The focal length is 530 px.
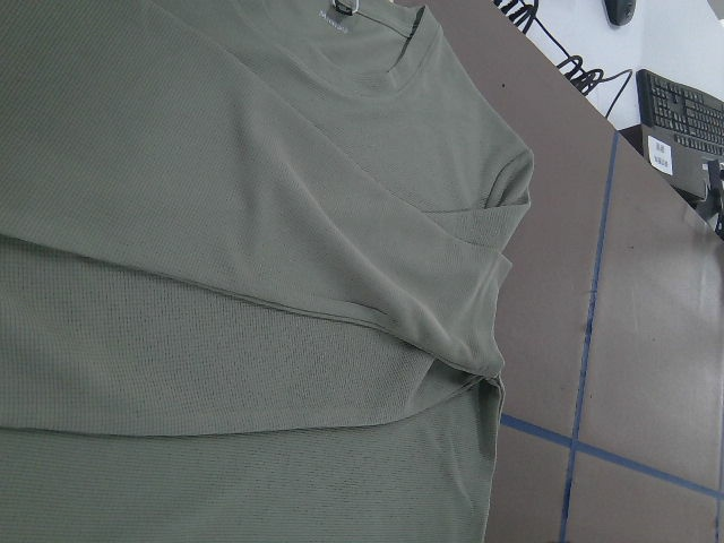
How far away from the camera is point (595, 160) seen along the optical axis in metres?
0.646

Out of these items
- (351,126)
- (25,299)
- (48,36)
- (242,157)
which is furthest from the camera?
(351,126)

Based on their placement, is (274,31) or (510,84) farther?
(510,84)

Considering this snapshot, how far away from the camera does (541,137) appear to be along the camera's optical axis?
1.899 ft

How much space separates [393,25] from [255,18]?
5.35 inches

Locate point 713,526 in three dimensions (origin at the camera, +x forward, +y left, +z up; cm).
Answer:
(76.2, -51.2, -36.8)

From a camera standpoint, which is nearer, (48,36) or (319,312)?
(48,36)

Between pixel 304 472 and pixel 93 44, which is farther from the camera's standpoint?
pixel 304 472

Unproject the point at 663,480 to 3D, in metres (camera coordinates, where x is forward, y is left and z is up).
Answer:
(0.679, -0.390, -0.267)

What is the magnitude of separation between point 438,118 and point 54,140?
1.029 feet

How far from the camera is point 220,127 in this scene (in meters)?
0.350

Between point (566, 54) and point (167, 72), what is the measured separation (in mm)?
668

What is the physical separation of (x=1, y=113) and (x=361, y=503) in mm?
336

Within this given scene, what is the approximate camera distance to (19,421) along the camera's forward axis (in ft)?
0.859

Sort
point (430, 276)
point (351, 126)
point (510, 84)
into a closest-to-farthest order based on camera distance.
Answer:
point (351, 126)
point (430, 276)
point (510, 84)

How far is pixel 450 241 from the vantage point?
0.472 metres

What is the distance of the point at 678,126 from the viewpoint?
3.361 feet

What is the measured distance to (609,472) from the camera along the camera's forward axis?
60.2cm

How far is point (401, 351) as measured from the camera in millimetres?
421

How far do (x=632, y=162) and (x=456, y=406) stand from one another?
459mm

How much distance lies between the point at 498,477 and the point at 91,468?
1.148ft

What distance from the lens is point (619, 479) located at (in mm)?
614

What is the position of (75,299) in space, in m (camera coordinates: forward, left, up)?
(0.285, 0.156, -0.013)
